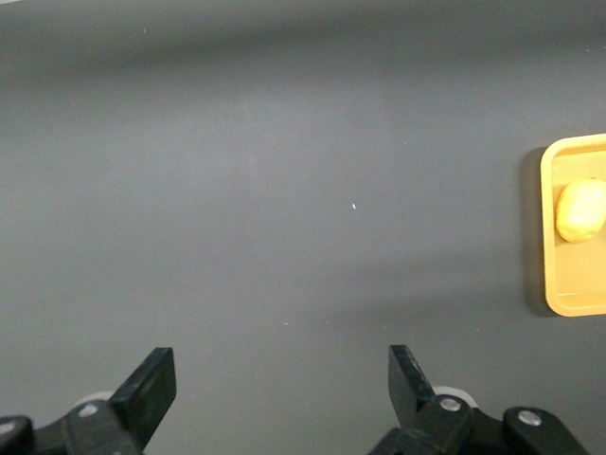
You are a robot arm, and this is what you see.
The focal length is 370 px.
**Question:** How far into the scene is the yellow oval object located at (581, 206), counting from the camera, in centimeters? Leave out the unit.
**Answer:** 50.7

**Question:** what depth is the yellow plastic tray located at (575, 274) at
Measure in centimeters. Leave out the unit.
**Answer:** 55.9

